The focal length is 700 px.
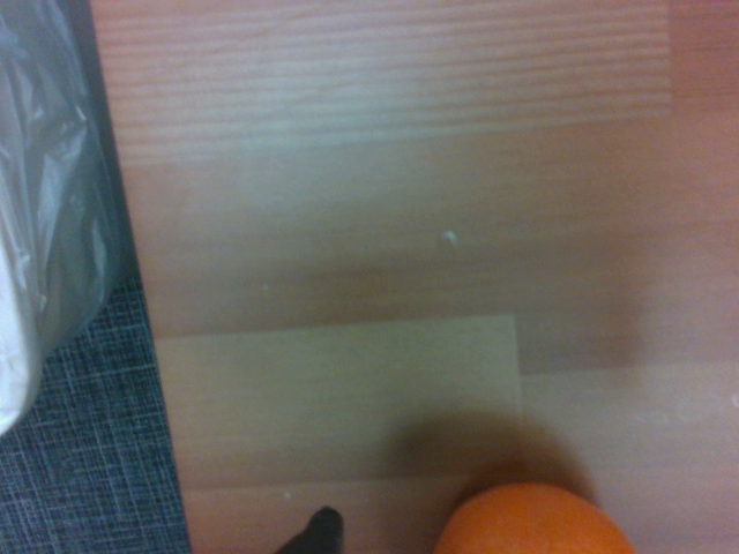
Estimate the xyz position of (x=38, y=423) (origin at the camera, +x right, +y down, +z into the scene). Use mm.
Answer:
(-360, 158, 768)

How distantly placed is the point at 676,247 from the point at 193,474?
13.8 centimetres

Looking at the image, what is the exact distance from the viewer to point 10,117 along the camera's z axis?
0.885ft

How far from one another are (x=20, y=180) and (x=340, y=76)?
171mm

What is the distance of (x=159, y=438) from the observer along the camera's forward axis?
771 mm

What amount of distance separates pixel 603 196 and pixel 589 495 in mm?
79

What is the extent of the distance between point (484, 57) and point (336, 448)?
106 millimetres

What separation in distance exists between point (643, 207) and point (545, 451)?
2.65 inches

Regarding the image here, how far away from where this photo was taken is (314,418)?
186 millimetres

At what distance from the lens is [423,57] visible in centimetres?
16.6

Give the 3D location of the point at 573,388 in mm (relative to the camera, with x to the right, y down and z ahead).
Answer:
(52, 28, 180)

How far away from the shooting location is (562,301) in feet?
0.58

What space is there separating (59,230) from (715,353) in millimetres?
268

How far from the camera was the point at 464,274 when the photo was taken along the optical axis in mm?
176

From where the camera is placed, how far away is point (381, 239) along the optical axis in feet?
0.58

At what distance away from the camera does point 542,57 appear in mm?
165

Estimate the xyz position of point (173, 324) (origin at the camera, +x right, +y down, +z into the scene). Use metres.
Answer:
(-0.051, 0.012, 0.183)

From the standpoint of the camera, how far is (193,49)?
0.17m
